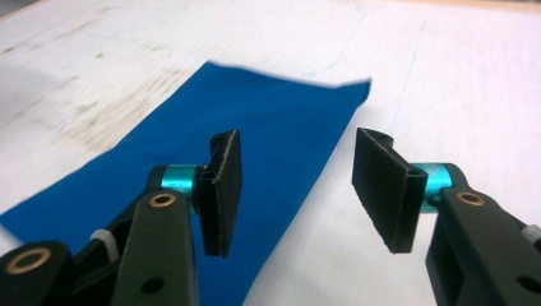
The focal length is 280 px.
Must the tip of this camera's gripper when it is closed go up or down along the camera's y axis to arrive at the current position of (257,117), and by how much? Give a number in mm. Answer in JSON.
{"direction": "up", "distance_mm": 36}

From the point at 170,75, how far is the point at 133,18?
20.7 centimetres

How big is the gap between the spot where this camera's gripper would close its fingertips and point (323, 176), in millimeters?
92

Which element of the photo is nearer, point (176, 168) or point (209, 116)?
point (176, 168)

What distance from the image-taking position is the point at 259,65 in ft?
0.994

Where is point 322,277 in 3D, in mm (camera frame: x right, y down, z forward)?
(29, 70, 154)

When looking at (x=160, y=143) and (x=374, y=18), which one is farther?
(x=374, y=18)

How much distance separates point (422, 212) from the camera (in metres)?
0.083

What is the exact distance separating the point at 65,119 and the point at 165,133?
120 mm

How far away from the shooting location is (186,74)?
1.009 ft

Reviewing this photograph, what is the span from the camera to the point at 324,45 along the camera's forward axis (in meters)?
0.316

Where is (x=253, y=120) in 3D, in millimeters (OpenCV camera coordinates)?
(-14, -27, 237)

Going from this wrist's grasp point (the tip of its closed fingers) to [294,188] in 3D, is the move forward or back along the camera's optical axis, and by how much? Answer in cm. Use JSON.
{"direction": "forward", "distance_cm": 7.7}

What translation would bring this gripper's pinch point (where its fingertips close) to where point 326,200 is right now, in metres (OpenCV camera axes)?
(0.029, 0.026, 0.073)

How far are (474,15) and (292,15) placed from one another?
218 millimetres

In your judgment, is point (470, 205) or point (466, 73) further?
point (466, 73)

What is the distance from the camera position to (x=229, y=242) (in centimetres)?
8.6

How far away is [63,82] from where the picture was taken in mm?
328

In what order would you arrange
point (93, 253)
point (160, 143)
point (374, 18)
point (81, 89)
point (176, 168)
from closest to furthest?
1. point (93, 253)
2. point (176, 168)
3. point (160, 143)
4. point (81, 89)
5. point (374, 18)

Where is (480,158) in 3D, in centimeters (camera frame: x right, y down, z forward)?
(14.8, 0.4, 19.4)

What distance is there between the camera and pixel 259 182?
0.642 feet

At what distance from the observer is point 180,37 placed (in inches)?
14.64

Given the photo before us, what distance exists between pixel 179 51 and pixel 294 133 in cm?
21.4

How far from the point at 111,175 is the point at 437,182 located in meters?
0.222

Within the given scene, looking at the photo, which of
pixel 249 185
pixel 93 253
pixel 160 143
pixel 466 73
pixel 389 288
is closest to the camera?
pixel 93 253

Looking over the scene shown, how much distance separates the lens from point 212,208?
79 mm

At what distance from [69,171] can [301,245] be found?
200 mm
